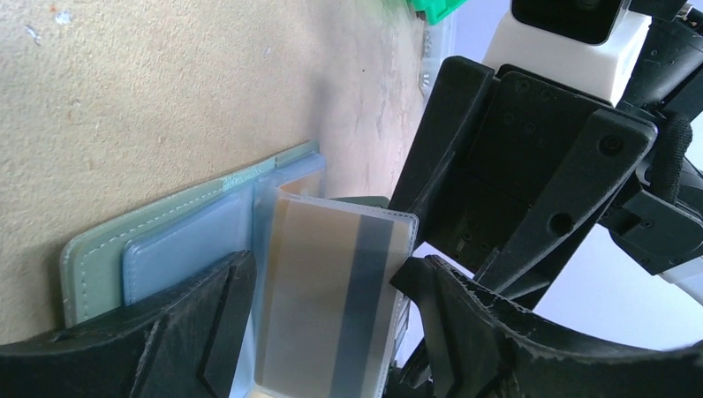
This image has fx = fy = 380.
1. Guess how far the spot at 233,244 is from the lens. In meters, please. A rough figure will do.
0.15 m
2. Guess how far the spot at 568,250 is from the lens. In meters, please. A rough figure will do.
0.16 m
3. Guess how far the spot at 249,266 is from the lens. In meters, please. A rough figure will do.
0.15 m
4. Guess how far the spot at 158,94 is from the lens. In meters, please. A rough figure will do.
0.11 m
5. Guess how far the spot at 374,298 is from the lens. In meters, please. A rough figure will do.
0.14 m
